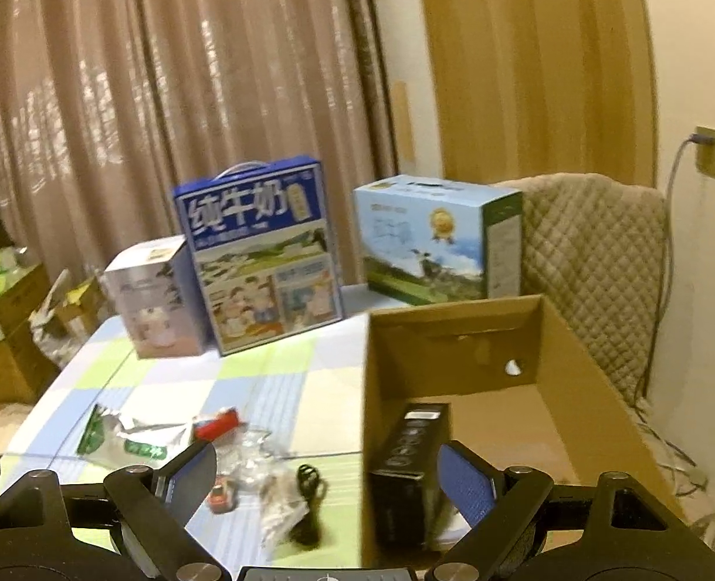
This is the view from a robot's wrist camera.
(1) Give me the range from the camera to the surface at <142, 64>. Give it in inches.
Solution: 53.4 inches
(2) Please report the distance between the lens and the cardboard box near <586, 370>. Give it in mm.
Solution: 371 millimetres
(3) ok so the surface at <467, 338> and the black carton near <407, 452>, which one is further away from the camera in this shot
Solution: the surface at <467, 338>
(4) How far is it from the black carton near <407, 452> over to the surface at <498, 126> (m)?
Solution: 0.661 metres
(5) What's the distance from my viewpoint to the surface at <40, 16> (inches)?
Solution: 47.7 inches
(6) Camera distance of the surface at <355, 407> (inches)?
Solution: 21.5 inches
